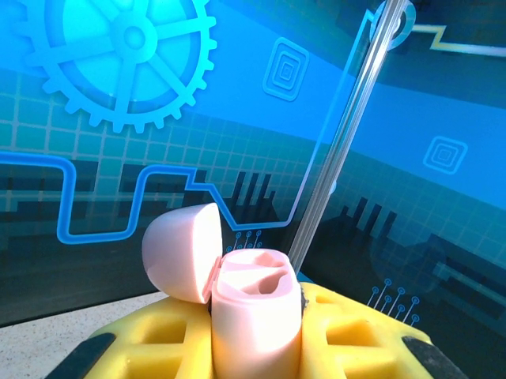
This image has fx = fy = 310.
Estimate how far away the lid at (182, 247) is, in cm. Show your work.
Real span ≈ 2.2 cm
Edges: (182, 208), (182, 299)
Apparent span = 299 − 208 = 91 px
Distance = focal length × real span / apparent span = 310 × 2.2 / 91 = 7.5 cm
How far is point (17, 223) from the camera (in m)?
0.452
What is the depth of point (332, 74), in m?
0.766
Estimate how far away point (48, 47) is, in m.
0.396
